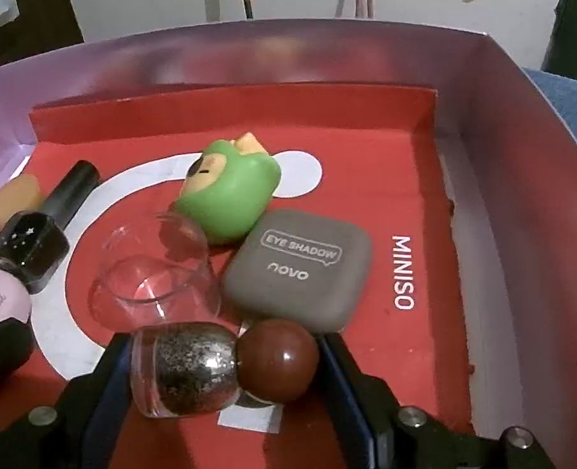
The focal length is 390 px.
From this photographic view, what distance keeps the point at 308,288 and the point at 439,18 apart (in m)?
1.374

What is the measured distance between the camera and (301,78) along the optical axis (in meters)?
0.191

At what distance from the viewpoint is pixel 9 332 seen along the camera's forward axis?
112 mm

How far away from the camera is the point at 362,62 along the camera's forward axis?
182 mm

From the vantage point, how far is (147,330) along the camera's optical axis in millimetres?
112

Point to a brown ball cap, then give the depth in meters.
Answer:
(280, 361), 0.104 meters

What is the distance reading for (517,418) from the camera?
0.352 ft

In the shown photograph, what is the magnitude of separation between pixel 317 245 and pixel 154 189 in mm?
100

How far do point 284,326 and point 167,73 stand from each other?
0.158m

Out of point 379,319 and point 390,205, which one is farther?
point 390,205

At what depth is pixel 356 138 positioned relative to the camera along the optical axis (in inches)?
7.93

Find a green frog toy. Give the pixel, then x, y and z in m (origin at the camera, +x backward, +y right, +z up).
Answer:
(228,200), at (-0.144, -0.022, 0.013)

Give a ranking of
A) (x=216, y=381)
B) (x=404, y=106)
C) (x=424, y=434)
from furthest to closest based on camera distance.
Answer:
(x=404, y=106) → (x=216, y=381) → (x=424, y=434)

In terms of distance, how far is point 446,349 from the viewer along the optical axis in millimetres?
127

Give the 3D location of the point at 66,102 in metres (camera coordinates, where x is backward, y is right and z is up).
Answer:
(-0.210, -0.140, 0.087)

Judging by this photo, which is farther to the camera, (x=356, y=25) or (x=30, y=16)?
(x=30, y=16)

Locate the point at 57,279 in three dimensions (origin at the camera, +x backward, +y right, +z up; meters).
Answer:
(-0.156, -0.106, -0.021)

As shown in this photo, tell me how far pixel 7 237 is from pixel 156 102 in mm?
111

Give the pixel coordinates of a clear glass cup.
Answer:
[156,276]

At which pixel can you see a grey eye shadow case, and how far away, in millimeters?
(298,276), 131 millimeters

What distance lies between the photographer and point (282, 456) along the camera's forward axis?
10.7 centimetres
